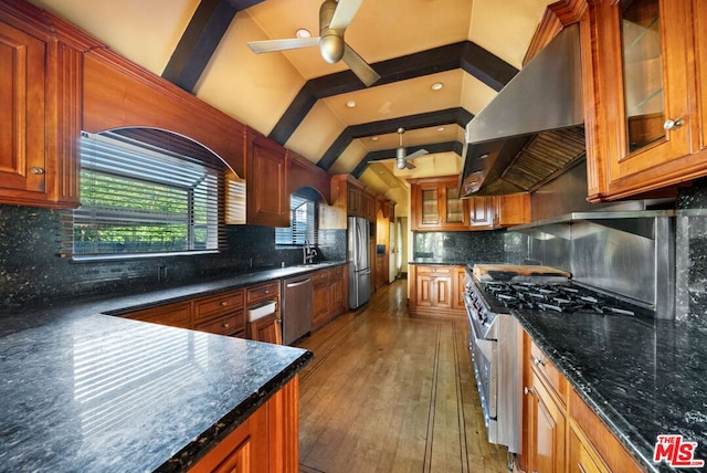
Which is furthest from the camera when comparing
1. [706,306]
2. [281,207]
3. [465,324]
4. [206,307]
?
[465,324]

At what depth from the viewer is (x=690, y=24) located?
0.71 metres

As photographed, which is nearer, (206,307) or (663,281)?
(663,281)

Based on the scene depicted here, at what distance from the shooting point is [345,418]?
1893mm

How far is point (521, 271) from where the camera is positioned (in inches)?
94.3

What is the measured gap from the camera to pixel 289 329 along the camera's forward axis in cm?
302

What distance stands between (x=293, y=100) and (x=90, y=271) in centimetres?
245

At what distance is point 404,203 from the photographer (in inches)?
356

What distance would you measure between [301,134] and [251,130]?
101 cm

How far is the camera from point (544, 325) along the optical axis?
1.16m

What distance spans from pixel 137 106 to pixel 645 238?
303 cm

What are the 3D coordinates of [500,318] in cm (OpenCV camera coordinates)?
(81, 45, 146)

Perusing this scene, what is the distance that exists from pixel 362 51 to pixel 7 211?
2.77 metres

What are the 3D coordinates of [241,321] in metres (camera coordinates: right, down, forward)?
(-0.98, 0.74, 2.31)

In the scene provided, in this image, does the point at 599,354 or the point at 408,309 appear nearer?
the point at 599,354

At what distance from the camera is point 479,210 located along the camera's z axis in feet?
13.7

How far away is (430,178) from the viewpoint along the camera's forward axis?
465 centimetres

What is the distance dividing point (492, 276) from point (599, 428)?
181cm

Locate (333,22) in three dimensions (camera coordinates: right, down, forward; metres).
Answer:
(-0.12, -1.27, 1.58)

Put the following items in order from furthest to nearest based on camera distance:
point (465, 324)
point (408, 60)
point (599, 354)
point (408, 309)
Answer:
point (408, 309) → point (465, 324) → point (408, 60) → point (599, 354)

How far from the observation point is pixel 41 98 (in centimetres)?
132

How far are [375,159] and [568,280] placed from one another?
13.0ft

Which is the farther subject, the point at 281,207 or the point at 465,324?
the point at 465,324
